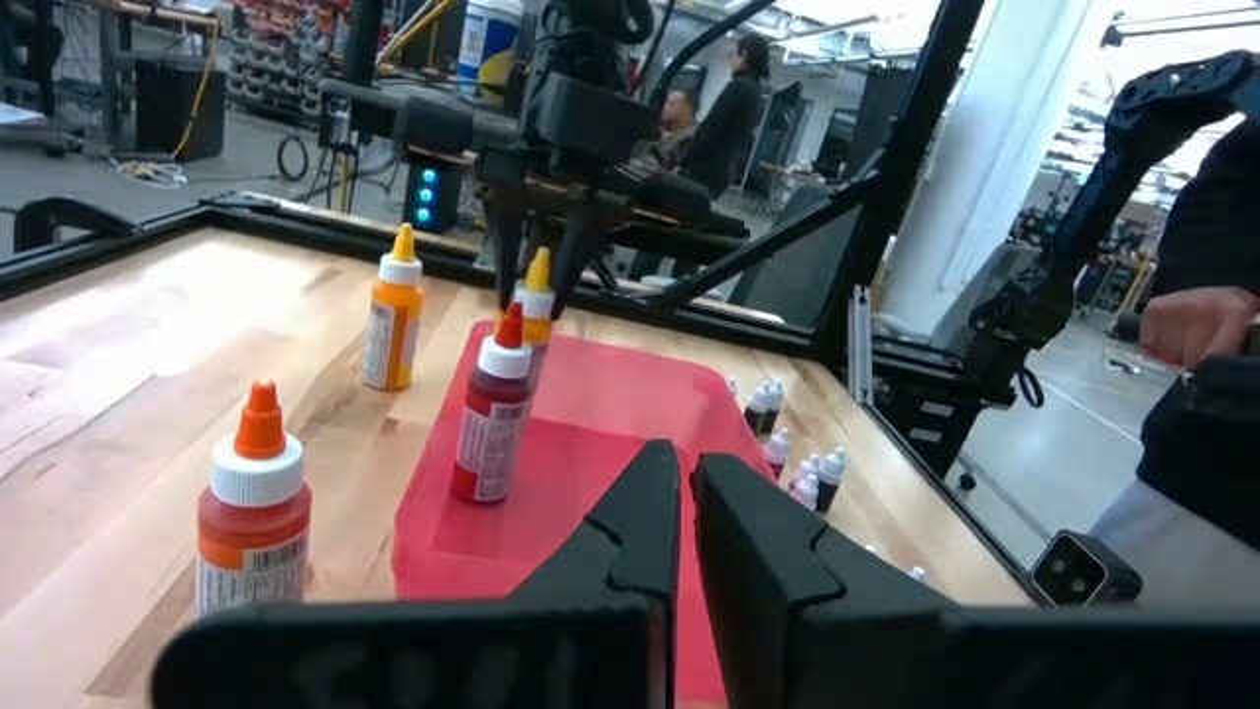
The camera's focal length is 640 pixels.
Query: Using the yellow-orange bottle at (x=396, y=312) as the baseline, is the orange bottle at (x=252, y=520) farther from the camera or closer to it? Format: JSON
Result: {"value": "closer"}
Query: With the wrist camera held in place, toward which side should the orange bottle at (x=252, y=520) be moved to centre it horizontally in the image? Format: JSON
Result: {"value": "right"}
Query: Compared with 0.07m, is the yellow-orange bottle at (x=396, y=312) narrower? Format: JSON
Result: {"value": true}
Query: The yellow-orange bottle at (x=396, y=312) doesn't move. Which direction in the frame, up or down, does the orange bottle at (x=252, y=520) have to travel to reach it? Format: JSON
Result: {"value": "up"}
